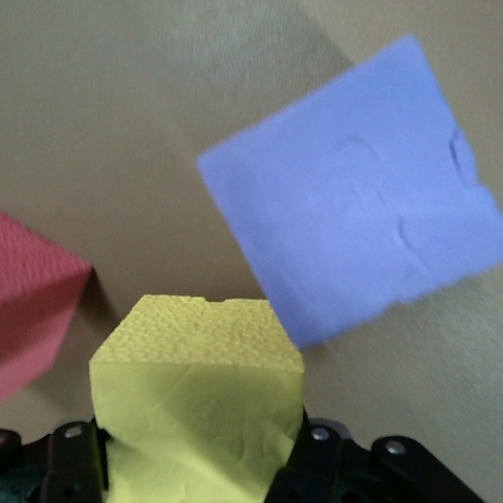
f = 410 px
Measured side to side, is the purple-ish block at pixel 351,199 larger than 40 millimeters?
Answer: yes
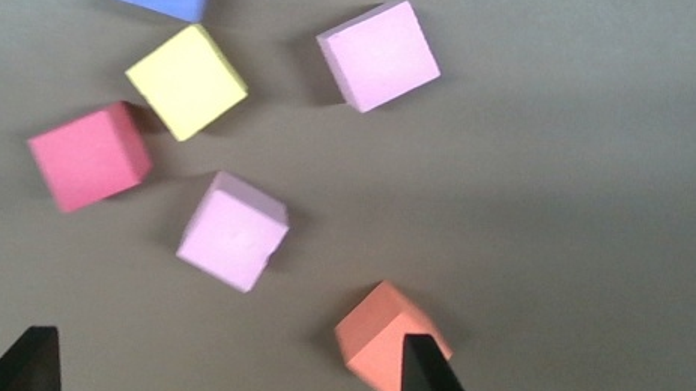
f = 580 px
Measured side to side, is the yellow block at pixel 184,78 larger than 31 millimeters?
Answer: yes
